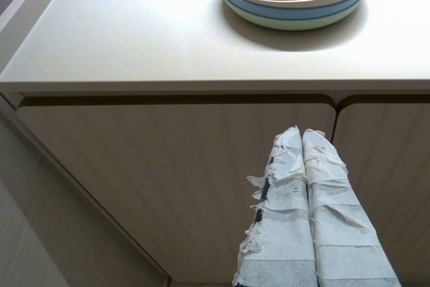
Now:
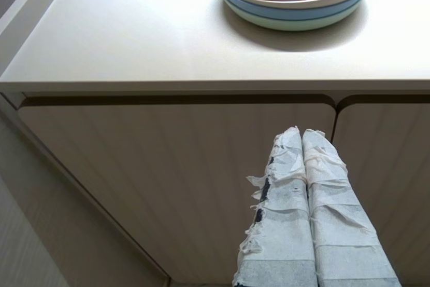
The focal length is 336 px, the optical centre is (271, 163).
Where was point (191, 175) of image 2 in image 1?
[191, 175]
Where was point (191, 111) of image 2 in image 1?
[191, 111]
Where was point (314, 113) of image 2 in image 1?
[315, 113]
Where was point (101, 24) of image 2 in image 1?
[100, 23]
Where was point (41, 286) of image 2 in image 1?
[40, 286]
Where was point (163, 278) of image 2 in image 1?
[163, 277]
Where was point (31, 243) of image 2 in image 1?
[31, 243]
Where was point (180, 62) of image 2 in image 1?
[179, 61]
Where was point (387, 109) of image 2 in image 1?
[387, 109]
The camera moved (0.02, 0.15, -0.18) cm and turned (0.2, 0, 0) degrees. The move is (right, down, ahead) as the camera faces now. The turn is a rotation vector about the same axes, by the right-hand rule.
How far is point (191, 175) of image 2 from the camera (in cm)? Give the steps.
Same point in image 1: (191, 175)
Lens distortion: small
Corrected for the turn = (191, 175) rotated by (-0.2, 0, 0) degrees = (191, 176)
Shift in y = 176 - 175 = 1 px, too small to triangulate
Depth ≈ 53.9 cm
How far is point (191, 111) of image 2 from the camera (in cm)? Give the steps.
Same point in image 1: (191, 111)
Lens distortion: small
Corrected for the turn = (191, 111) rotated by (-0.2, 0, 0) degrees = (191, 112)
Shift in y = 112 - 111 = 1 px, too small to triangulate
Depth ≈ 41.6 cm
